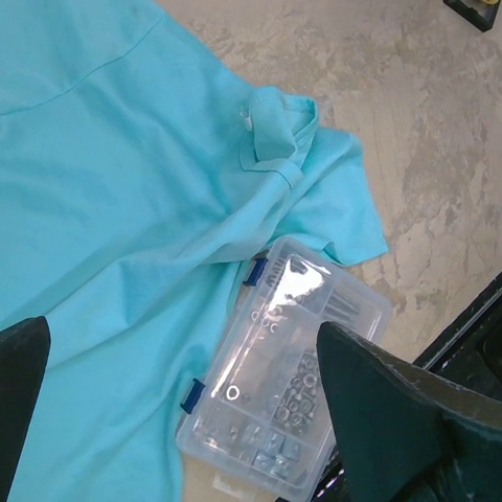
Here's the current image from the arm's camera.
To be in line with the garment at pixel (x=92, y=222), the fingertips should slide 3.4 inches left.
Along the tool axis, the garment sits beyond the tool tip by 7.6 inches.
